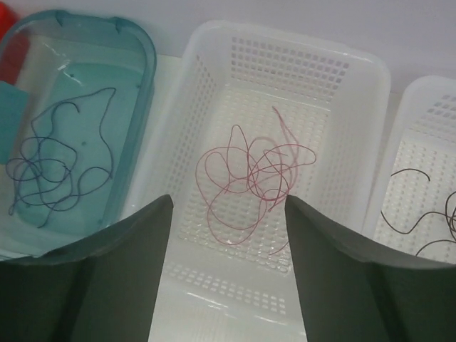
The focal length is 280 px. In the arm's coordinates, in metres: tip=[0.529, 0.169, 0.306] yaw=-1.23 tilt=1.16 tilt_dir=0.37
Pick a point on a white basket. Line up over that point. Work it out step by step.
White basket: at (328, 88)
Going straight down, the gripper lands at: (240, 236)
Gap right in the image ≈ 0.137 m
Gap up in the image ≈ 0.213 m
Image right, in the arm's axes = (cos(yaw), sin(yaw)) = (cos(-1.23), sin(-1.23)) = (0.334, -0.942)
Image up, in the arm's axes = (-sin(yaw), cos(yaw)) = (0.942, 0.334)
Move = gap right · image right + gap up · image up = 0.137 · (0.334, -0.942) + 0.213 · (0.942, 0.334) = (0.246, -0.058) m
Target = tip + move = (0.529, 0.169) + (0.246, -0.058) = (0.775, 0.111) m
Distance to move = √(0.246² + (-0.058)²) = 0.253 m
Lined up to begin with (within 0.02 m)? 0.253 ≥ 0.02, so no
